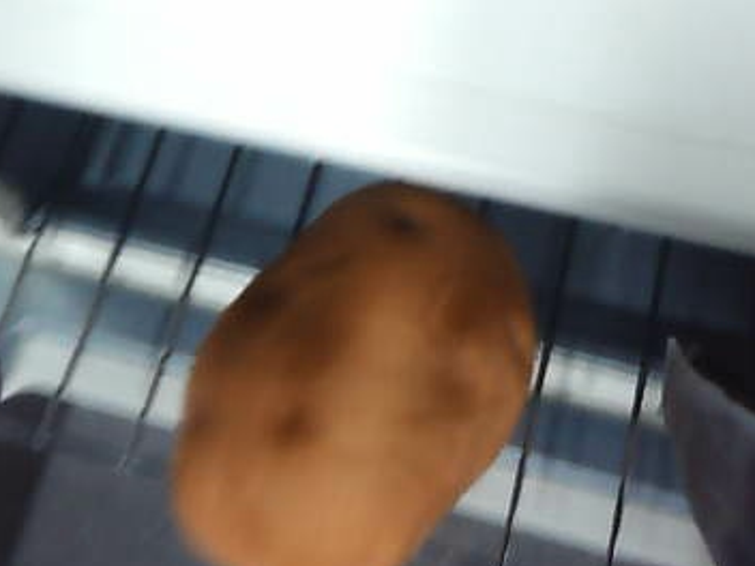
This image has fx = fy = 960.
the potato seen at 359,384 distance (gripper tips) (inches) ... 1.7
